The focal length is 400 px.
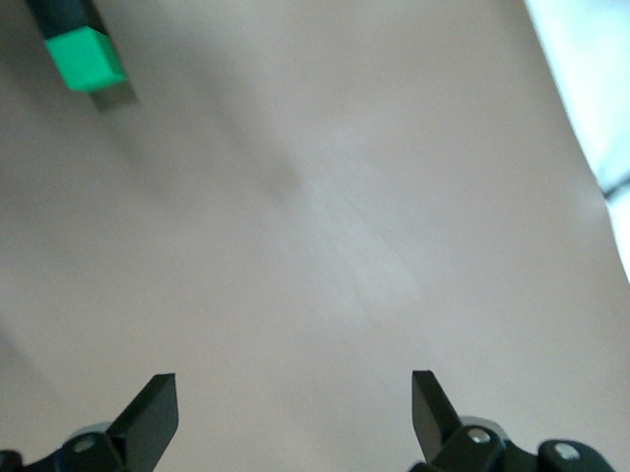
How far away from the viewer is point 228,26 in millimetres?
333

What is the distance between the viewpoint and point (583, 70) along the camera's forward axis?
1.211 ft

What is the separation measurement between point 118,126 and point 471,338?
412 mm

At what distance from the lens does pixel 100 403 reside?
40.9cm

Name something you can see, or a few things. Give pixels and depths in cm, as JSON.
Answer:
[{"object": "black cube", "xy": [60, 6], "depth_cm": 28.7}, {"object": "green cube", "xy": [86, 60], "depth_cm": 29.4}]

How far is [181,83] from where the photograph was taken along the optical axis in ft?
1.119

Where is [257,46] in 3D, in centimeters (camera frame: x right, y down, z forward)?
(-4.9, -16.2, 34.0)

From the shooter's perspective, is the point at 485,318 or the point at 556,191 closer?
the point at 556,191

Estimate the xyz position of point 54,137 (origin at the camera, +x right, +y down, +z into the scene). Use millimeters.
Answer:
(-223, -84, 341)

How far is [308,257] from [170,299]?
140mm

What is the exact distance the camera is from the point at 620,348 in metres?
0.463

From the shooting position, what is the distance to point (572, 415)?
0.481 meters

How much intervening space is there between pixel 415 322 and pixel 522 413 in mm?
193

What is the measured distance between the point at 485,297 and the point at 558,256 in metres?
0.091

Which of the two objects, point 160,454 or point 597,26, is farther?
point 597,26

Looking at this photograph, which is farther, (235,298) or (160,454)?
(235,298)

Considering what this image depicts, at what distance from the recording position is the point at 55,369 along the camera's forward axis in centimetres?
39.4

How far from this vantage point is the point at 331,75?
0.352m
